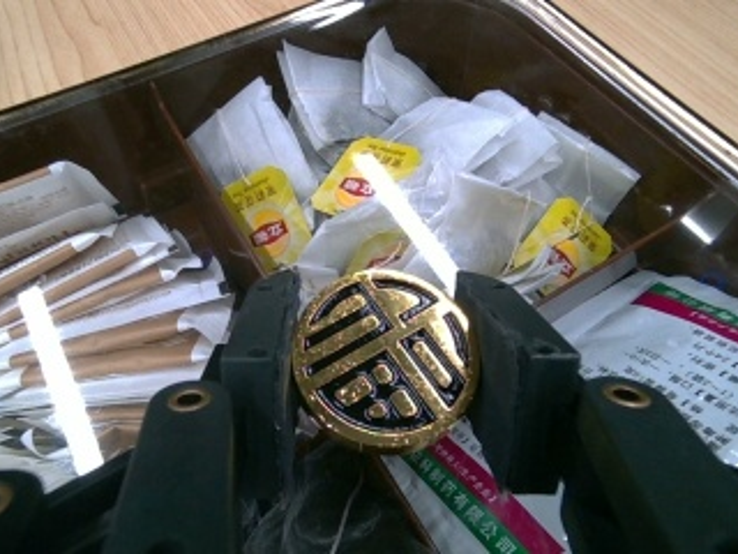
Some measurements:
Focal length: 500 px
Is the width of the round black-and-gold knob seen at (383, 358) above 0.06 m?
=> Nope.
